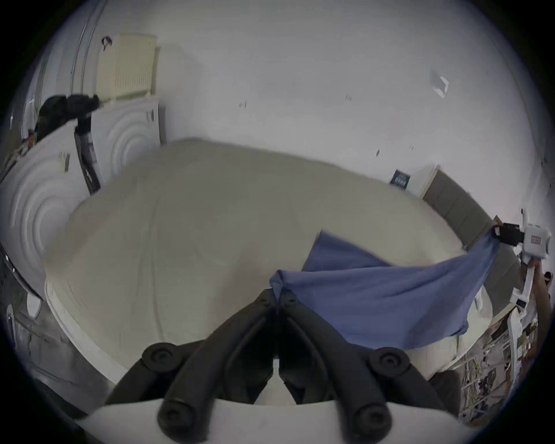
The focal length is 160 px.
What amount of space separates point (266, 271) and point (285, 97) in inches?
39.10

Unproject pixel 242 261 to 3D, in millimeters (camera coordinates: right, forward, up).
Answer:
(-77, 350, -85)

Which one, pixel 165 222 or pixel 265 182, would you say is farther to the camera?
pixel 265 182

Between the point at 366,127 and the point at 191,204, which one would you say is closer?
the point at 191,204

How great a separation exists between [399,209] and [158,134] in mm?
1602

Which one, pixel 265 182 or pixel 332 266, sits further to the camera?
pixel 265 182

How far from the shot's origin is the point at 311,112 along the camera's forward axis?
86.0 cm

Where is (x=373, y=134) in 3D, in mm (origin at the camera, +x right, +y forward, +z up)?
(652, 894, 605)

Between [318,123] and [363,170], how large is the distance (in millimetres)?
479

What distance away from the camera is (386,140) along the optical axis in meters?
0.906

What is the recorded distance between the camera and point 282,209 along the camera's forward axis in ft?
1.699

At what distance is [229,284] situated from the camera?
0.303m

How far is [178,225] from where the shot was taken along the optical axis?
15.08 inches

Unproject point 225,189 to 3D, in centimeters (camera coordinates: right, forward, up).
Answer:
(-18.0, 54.1, 11.4)

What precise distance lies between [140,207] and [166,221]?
0.137 meters

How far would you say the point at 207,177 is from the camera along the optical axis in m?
0.582

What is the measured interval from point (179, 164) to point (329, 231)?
27.28 inches

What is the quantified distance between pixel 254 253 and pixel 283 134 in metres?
0.883

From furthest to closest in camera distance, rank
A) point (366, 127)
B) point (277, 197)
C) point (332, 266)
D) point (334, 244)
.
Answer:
point (366, 127) > point (277, 197) > point (334, 244) > point (332, 266)

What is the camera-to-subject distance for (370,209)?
0.650 m

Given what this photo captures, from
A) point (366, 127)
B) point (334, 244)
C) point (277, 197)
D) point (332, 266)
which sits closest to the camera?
point (332, 266)

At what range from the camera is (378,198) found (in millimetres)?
780

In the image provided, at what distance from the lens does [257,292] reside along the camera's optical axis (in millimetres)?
303
